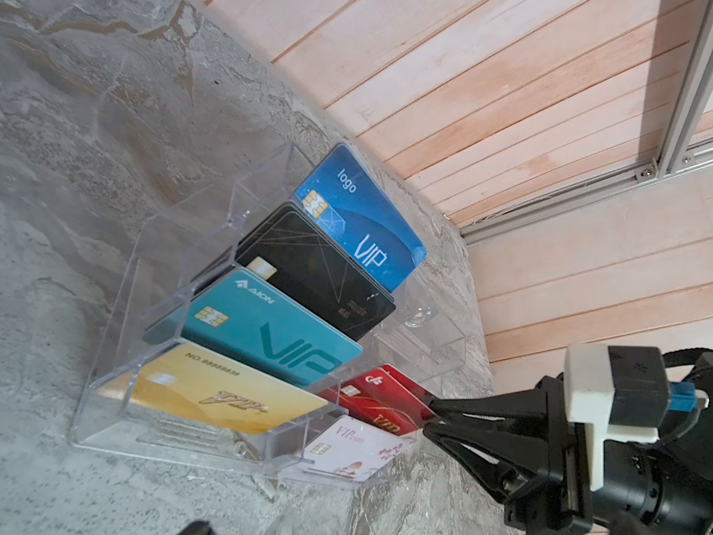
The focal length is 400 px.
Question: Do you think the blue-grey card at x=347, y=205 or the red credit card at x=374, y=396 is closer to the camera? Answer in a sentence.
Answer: The blue-grey card is closest.

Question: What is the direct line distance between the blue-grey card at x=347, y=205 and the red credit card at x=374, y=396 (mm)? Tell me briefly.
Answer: Close to 113 millimeters.

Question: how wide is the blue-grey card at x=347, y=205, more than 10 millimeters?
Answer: yes

